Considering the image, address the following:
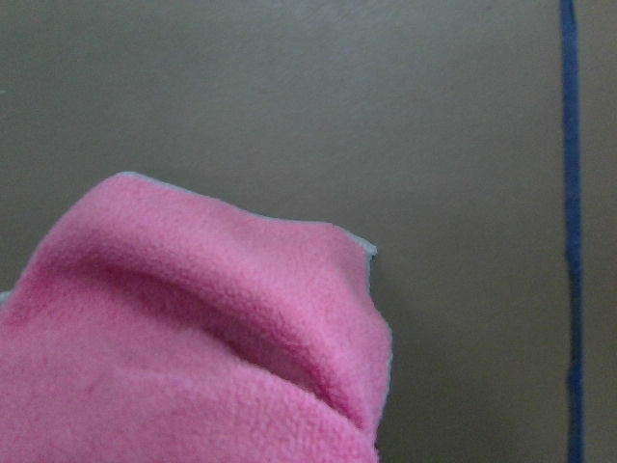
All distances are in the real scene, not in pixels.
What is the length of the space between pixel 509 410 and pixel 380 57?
0.635 ft

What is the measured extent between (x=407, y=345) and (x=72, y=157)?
0.596 feet

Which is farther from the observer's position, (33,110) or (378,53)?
(378,53)

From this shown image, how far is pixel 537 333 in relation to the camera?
0.235m

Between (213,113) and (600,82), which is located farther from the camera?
(600,82)

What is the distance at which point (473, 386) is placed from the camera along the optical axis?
22.9 centimetres

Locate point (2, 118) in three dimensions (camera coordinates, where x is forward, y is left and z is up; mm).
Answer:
(196, 136, 49)

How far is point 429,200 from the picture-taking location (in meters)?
0.228

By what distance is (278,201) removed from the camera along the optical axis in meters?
0.214

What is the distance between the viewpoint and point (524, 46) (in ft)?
0.781

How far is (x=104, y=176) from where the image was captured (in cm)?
20.2

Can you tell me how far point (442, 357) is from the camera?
0.745 feet

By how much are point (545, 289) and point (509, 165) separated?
0.069 m

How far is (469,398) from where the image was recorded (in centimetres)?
22.8

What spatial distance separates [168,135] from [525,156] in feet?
0.600

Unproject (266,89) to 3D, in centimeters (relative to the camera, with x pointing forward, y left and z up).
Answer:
(21.5, 2.1, 6.8)

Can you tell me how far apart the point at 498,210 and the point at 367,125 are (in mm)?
82

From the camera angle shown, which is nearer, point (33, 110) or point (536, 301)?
point (33, 110)

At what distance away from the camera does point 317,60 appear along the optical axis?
220 mm

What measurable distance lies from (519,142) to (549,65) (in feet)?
0.153

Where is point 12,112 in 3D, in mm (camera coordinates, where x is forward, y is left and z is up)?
(197, 132, 52)
